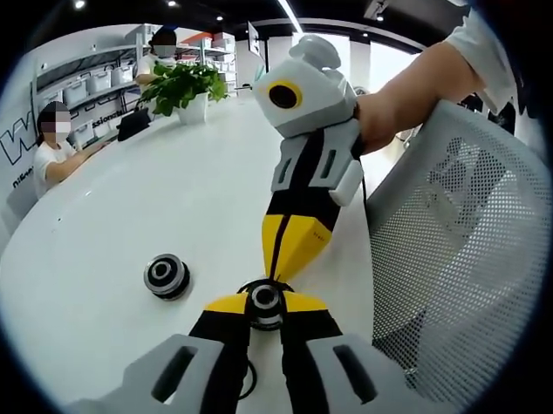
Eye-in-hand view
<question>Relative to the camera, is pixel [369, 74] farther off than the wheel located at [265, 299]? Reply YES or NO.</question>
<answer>YES</answer>
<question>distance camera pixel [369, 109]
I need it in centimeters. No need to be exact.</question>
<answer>15 cm</answer>
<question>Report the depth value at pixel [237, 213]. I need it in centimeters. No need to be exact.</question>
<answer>22 cm</answer>
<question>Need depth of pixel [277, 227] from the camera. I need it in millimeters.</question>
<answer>131 mm</answer>
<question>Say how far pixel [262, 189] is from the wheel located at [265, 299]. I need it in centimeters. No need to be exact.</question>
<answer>17 cm</answer>
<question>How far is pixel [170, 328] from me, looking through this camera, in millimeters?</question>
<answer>110 mm</answer>
